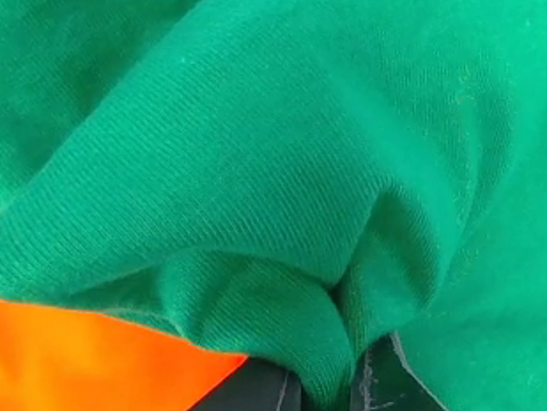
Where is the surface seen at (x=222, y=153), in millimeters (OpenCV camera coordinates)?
(-7, -8, 103)

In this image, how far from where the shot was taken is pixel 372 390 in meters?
0.094

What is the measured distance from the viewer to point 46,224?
4.05 inches

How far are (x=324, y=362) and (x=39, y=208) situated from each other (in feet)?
0.153

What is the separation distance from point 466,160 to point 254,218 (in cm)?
4.6

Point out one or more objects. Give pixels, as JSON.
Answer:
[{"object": "green t-shirt", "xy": [542, 126]}]

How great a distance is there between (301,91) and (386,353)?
0.144 ft

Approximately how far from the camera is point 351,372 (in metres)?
0.102

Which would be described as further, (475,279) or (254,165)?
(475,279)

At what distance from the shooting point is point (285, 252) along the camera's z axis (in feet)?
0.337

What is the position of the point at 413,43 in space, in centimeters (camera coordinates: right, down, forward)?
(2.5, -2.9, 12.0)

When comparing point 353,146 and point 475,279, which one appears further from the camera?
point 475,279

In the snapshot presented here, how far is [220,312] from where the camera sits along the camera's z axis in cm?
10.1

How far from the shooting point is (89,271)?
0.338 ft

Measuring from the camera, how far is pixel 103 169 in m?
0.104

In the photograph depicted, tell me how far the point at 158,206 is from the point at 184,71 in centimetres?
2.2

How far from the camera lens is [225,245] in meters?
0.101
